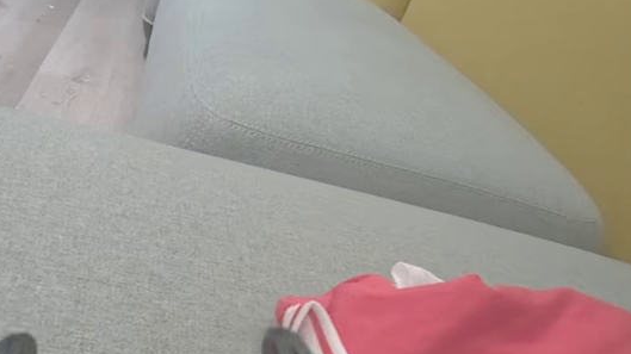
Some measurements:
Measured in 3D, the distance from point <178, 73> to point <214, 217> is 19 inches.
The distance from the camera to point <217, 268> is 12 inches.
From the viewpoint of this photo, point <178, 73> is 30 inches away.
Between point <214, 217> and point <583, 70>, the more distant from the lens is point <583, 70>.
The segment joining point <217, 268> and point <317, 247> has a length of 3 inches.
